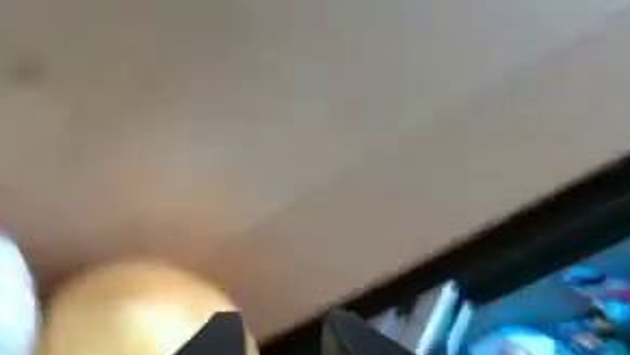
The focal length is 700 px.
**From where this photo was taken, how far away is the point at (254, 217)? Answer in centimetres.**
17 cm

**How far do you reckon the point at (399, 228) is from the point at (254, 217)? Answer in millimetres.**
37 mm

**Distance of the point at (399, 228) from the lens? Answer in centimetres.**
18 cm

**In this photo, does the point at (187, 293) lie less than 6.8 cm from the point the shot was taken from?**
no

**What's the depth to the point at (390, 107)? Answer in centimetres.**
15 cm

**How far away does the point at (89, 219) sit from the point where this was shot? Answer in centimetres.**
16 cm

